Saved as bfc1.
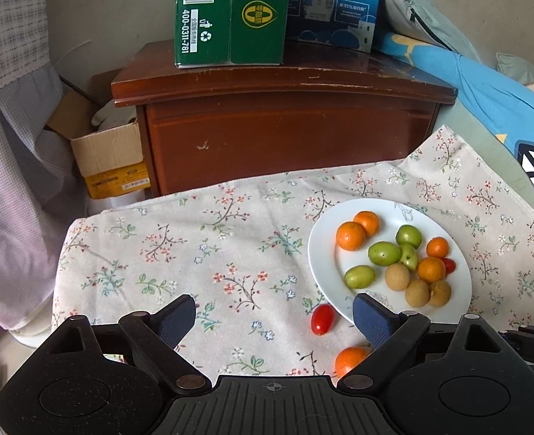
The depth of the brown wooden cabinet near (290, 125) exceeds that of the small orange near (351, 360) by 15.0 centimeters.
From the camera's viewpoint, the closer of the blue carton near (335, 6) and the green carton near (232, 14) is the green carton.
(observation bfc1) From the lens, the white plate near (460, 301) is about 25.6 centimeters away.
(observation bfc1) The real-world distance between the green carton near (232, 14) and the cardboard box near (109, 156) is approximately 31.4 centimeters.
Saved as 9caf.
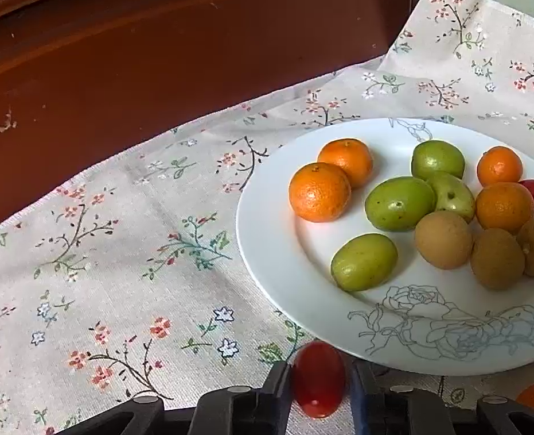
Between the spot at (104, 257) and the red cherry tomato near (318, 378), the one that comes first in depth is the red cherry tomato near (318, 378).
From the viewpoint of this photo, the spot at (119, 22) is 24.8 centimeters away.
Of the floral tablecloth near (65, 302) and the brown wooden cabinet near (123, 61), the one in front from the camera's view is the floral tablecloth.
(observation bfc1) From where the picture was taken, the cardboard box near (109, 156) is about 42.3 centimeters away.
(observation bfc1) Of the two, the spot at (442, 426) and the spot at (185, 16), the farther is the spot at (185, 16).
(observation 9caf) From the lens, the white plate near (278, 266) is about 20.0 centimeters away.
